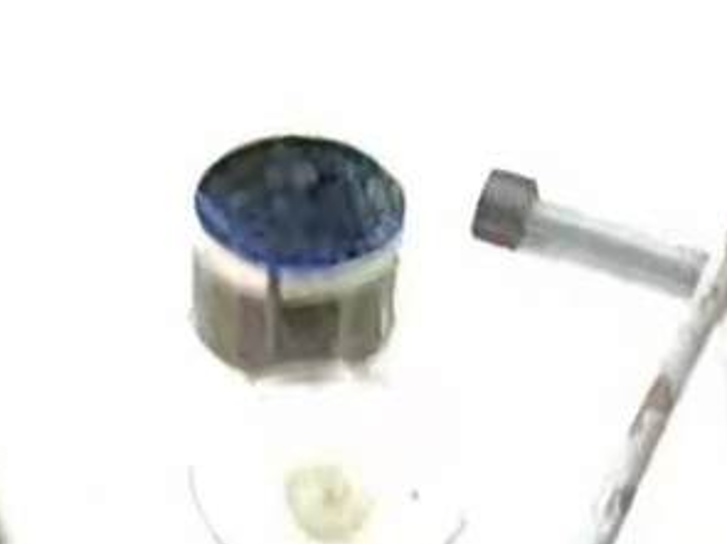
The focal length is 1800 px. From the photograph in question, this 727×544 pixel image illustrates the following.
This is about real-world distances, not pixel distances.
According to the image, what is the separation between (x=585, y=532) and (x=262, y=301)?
0.225 metres

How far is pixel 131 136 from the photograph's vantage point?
1.204 metres

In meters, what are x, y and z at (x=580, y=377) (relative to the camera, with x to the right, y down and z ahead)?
(0.121, 0.061, 1.060)

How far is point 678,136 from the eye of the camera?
1.160 meters

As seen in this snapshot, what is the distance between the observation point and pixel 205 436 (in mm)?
1034

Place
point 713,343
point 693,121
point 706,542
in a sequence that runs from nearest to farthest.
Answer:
point 706,542 < point 713,343 < point 693,121

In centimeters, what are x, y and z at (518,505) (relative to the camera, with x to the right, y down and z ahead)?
(8.2, 12.5, 98.3)

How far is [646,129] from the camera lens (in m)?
1.165

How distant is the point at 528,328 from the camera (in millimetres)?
1125

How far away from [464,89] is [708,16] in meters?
0.154

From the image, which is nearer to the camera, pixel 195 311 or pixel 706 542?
pixel 706 542

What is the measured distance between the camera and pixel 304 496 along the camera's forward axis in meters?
1.013

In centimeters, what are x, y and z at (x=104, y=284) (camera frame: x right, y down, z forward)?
(-16.5, 0.7, 114.9)

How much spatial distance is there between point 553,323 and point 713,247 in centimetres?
10.4

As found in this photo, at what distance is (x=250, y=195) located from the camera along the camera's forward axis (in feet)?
3.657

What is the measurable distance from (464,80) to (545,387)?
241 mm

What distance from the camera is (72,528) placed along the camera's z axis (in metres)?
0.967

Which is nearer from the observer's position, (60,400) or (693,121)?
(60,400)

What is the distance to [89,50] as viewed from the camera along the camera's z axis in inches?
48.19

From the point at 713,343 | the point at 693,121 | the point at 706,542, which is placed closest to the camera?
the point at 706,542

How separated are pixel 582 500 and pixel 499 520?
0.045 m

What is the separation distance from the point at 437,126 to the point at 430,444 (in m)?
0.254
